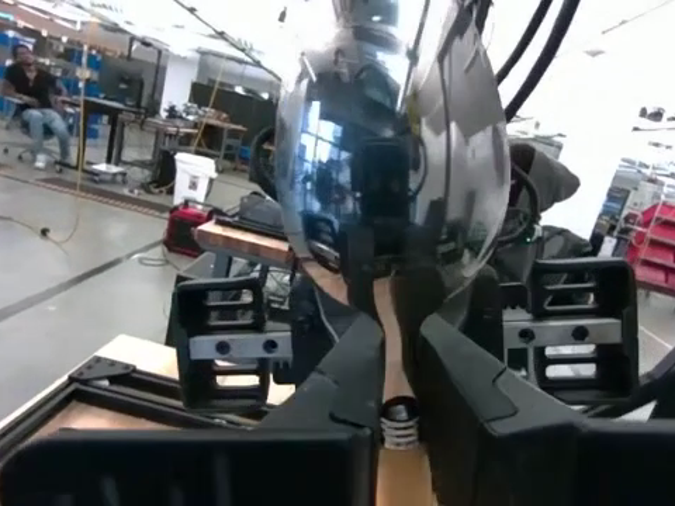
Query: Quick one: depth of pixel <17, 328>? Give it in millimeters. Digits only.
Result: 2300
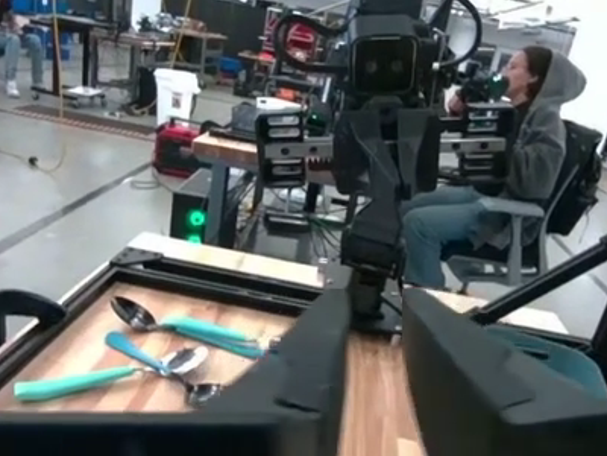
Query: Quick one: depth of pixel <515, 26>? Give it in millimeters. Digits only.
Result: 4699
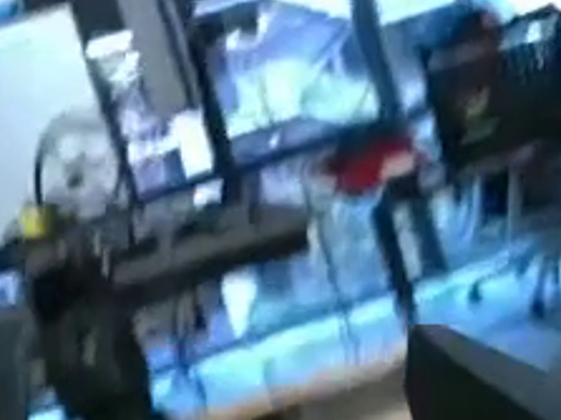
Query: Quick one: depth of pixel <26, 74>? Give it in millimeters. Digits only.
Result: 3227
